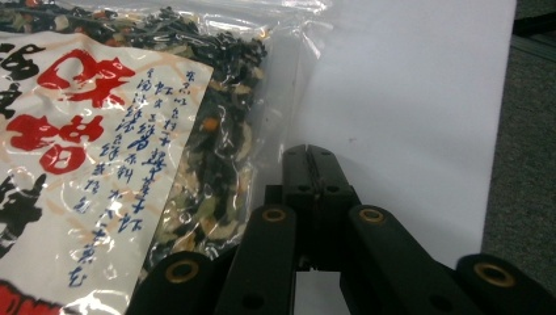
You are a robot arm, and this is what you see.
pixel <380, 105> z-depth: 0.123 m.
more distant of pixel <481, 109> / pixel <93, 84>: Pixel <481, 109>.
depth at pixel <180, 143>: 0.093 m.
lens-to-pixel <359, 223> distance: 0.069 m.
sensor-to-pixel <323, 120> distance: 0.120 m.
